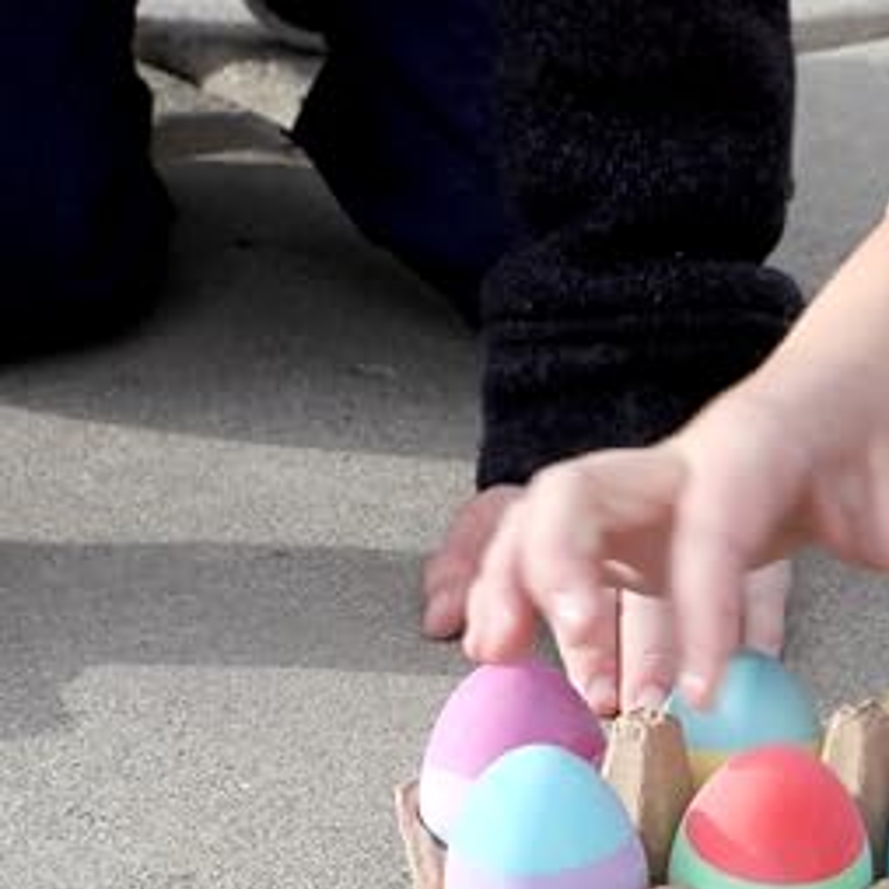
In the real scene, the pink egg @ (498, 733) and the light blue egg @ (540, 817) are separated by 6.2 centimetres, point to point.
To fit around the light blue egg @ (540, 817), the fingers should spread 3.8 centimetres.
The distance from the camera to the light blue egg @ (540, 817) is 116.7 centimetres.
